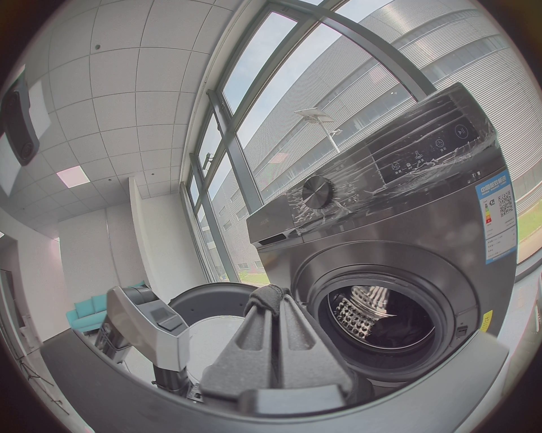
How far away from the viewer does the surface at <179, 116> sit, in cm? 171.4
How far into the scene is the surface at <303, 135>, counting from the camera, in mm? 1011
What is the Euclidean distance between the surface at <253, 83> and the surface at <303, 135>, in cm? 78.7
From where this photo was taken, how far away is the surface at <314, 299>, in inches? 12.9
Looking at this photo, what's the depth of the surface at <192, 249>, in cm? 318.8
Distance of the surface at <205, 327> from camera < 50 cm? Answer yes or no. Yes
